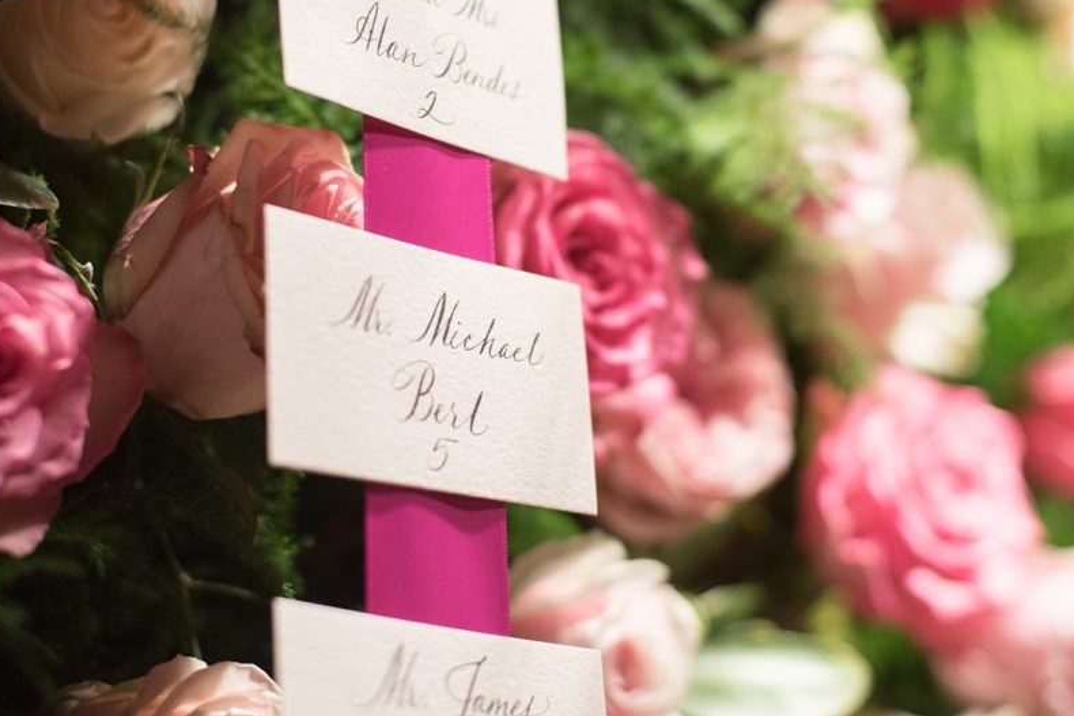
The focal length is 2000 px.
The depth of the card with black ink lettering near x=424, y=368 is 17.6 inches.
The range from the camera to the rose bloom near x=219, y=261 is 18.0 inches.
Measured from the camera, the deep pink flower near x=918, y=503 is 26.8 inches away.
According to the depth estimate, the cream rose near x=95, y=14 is 19.6 inches from the camera.
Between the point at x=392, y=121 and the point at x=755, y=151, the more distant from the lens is the point at x=755, y=151.
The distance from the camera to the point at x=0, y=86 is 19.6 inches.
